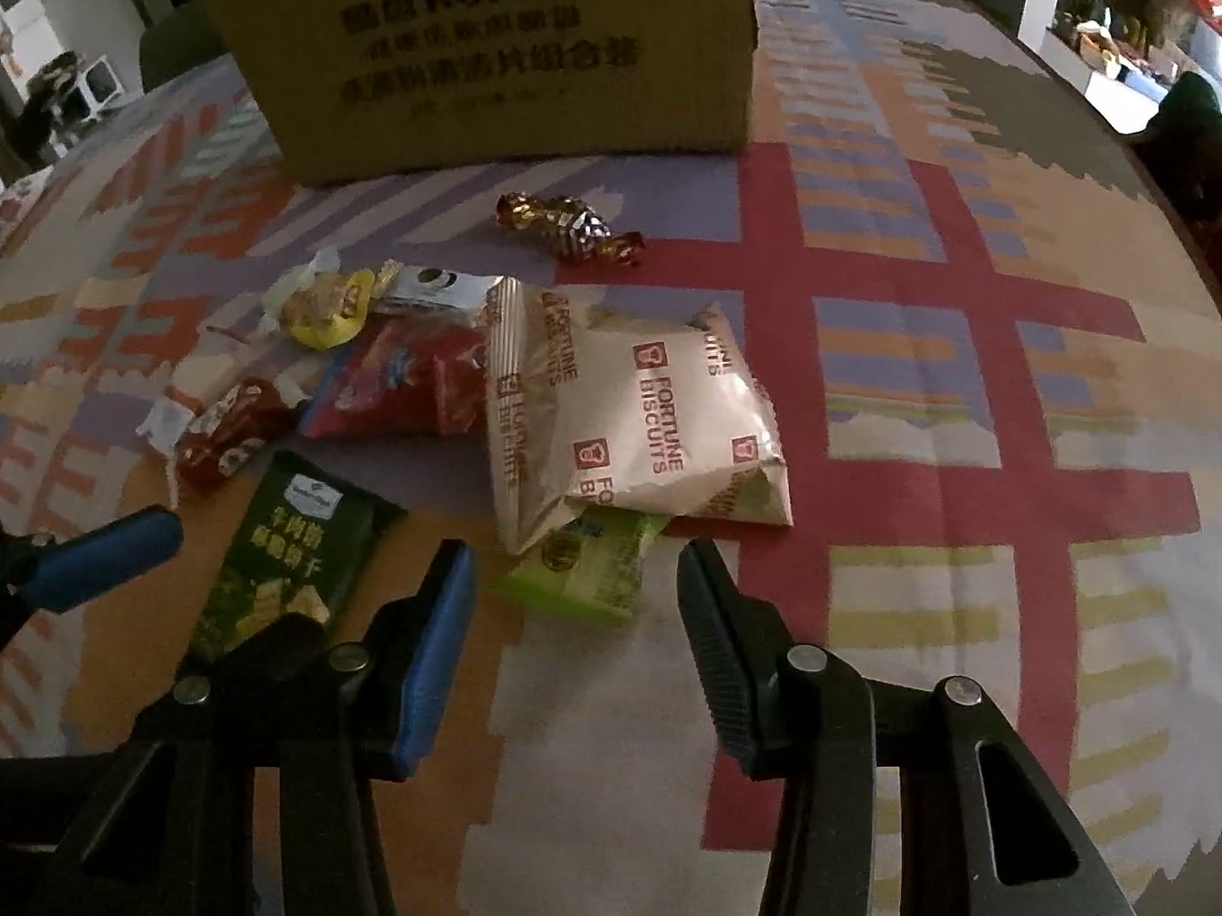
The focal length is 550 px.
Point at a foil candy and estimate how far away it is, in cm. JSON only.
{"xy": [569, 227], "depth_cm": 18.8}
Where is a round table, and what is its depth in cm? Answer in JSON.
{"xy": [1018, 594], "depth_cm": 11.3}
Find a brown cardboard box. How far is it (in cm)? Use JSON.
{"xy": [498, 12], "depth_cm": 17.1}
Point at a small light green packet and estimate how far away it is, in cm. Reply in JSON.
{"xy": [583, 565], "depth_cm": 12.4}
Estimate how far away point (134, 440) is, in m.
0.190
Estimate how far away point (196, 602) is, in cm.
14.7
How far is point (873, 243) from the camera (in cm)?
18.7
